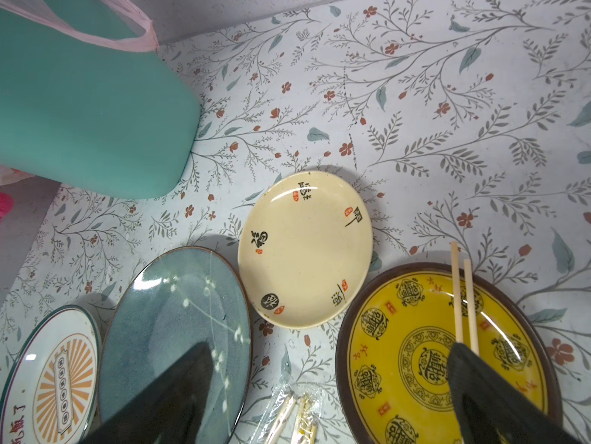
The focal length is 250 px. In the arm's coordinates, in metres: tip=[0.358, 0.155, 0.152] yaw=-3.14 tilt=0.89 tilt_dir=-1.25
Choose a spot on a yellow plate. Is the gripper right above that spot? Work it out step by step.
Yellow plate: pixel (396, 339)
Where the gripper would land: (389, 338)
Gap right in the picture ≈ 0.006 m
Gap up in the picture ≈ -0.001 m
Picture right, in the arm's axes = (cos(yaw), sin(yaw)) = (cos(-3.14), sin(-3.14)) = (-1.000, -0.002)
Picture up, in the arm's axes = (-sin(yaw), cos(yaw)) = (0.002, -1.000)
Move = gap right * picture right + gap up * picture up = 0.006 * (-1.000, -0.002) + (-0.001) * (0.002, -1.000) = (-0.006, 0.001) m
Target = tip + move = (0.358, 0.155) + (-0.006, 0.001) = (0.352, 0.156) m
Distance to move = sqrt((-0.006)^2 + 0.001^2) = 0.006 m
Lined up (within 0.02 m)? 0.006 < 0.02, so yes
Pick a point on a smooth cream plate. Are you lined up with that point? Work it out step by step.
Smooth cream plate: pixel (304, 253)
Where the gripper would land: (389, 338)
Gap right in the picture ≈ -0.083 m
Gap up in the picture ≈ 0.075 m
Picture right, in the arm's axes = (cos(yaw), sin(yaw)) = (cos(-3.14), sin(-3.14)) = (-1.000, -0.002)
Picture up, in the arm's axes = (-sin(yaw), cos(yaw)) = (0.002, -1.000)
Move = gap right * picture right + gap up * picture up = -0.083 * (-1.000, -0.002) + 0.075 * (0.002, -1.000) = (0.083, -0.075) m
Target = tip + move = (0.358, 0.155) + (0.083, -0.075) = (0.441, 0.080) m
Distance to move = sqrt(0.083^2 + (-0.075)^2) = 0.112 m
Lined up (within 0.02 m)? 0.112 >= 0.02, so no
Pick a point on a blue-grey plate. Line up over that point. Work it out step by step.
Blue-grey plate: pixel (181, 306)
Where the gripper would land: (389, 338)
Gap right in the picture ≈ -0.241 m
Gap up in the picture ≈ 0.025 m
Picture right, in the arm's axes = (cos(yaw), sin(yaw)) = (cos(-3.14), sin(-3.14)) = (-1.000, -0.002)
Picture up, in the arm's axes = (-sin(yaw), cos(yaw)) = (0.002, -1.000)
Move = gap right * picture right + gap up * picture up = -0.241 * (-1.000, -0.002) + 0.025 * (0.002, -1.000) = (0.241, -0.025) m
Target = tip + move = (0.358, 0.155) + (0.241, -0.025) = (0.599, 0.130) m
Distance to move = sqrt(0.241^2 + (-0.025)^2) = 0.242 m
Lined up to begin with (within 0.02 m)? 0.242 >= 0.02, so no
